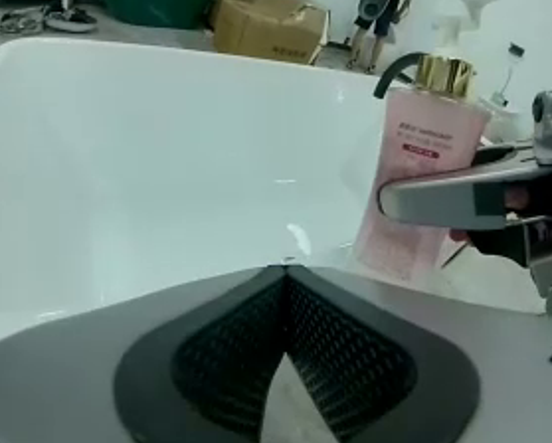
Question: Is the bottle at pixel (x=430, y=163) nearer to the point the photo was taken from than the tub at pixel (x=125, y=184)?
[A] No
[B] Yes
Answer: B

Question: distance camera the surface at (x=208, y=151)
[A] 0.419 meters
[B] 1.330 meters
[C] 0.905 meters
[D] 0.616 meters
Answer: C

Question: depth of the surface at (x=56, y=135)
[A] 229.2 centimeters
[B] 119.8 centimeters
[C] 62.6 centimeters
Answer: C

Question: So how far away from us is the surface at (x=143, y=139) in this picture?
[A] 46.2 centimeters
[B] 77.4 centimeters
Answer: B

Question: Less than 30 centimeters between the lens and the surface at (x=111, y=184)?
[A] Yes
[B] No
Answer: B

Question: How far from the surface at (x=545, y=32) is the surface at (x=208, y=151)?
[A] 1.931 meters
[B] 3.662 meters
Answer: B

